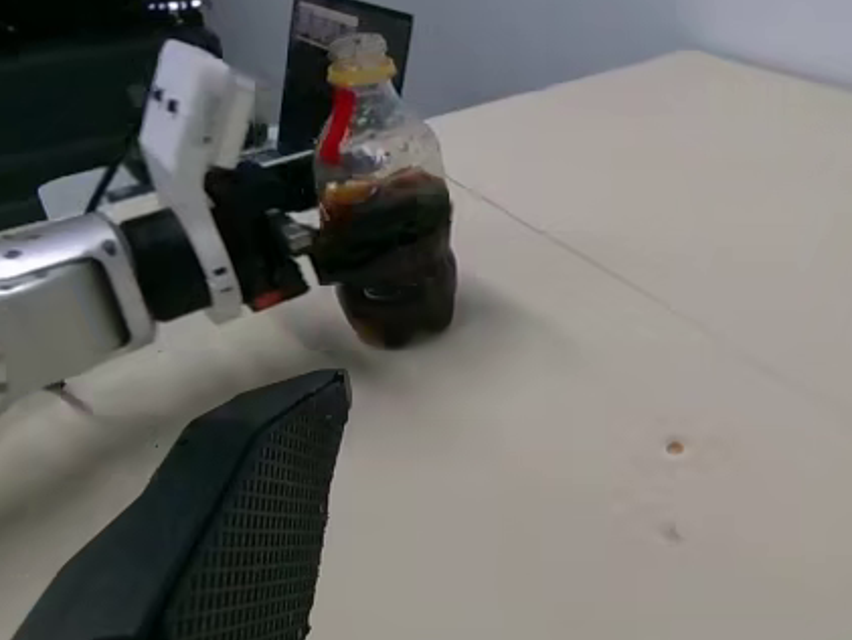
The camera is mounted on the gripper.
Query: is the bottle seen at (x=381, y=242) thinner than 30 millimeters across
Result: No.
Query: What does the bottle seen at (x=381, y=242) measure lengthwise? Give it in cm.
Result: ~14.6 centimeters.
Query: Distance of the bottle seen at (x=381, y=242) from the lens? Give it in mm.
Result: ~368 millimeters.
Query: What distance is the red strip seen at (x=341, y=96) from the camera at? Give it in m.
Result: ~0.357 meters.
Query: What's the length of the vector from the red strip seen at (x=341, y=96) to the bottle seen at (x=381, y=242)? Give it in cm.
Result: ~6.7 centimeters.
